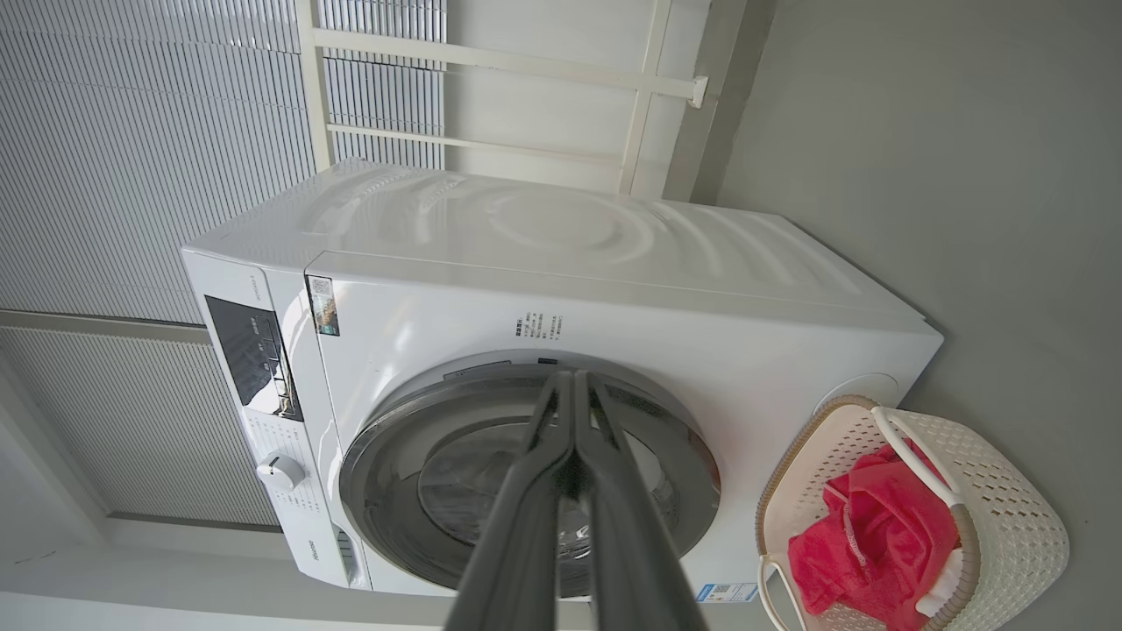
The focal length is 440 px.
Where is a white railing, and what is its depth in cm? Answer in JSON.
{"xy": [644, 81], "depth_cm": 100.6}
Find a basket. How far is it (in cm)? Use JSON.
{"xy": [1011, 527], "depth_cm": 30.7}
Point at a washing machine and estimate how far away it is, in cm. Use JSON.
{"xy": [410, 287], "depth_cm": 40.0}
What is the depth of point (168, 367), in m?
1.552
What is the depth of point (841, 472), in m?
0.516
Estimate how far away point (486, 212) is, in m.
0.581
